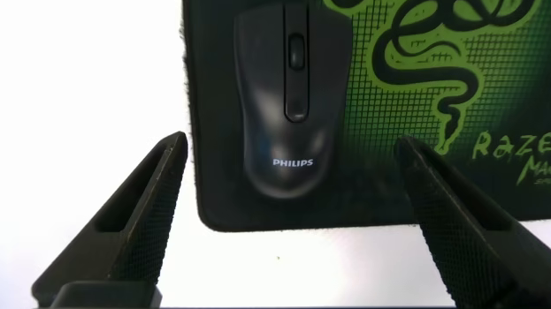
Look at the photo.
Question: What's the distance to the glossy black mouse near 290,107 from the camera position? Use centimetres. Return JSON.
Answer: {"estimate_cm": 13.8}

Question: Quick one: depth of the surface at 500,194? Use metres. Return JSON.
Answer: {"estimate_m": 0.207}

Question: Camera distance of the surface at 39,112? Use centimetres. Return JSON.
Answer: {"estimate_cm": 15.8}

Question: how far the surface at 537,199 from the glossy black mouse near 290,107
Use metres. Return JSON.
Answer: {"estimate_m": 0.205}

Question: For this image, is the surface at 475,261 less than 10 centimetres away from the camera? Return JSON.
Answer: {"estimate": true}

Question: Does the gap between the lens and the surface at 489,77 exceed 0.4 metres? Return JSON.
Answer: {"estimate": false}

